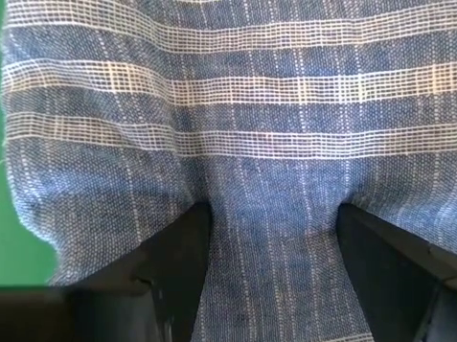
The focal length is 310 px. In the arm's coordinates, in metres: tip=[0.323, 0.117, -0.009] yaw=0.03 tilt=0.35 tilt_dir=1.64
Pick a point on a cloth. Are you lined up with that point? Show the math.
Cloth: at (278, 108)
Spot straight below the gripper: (274, 226)
Gap right in the image ~ 0.000 m
Gap up in the image ~ 0.039 m
Image right, in the arm's axes = (cos(yaw), sin(yaw)) = (cos(0.03), sin(0.03)) = (1.000, 0.030)
Image up, in the arm's axes = (-sin(yaw), cos(yaw)) = (-0.030, 1.000)
Move = gap right * image right + gap up * image up = 0.000 * (1.000, 0.030) + 0.039 * (-0.030, 1.000) = (-0.001, 0.039) m
Target = tip + move = (0.323, 0.117) + (-0.001, 0.039) = (0.322, 0.156) m
Distance to move = sqrt((-0.001)**2 + 0.039**2) = 0.039 m
Lined up (within 0.02 m)? 0.039 >= 0.02, so no
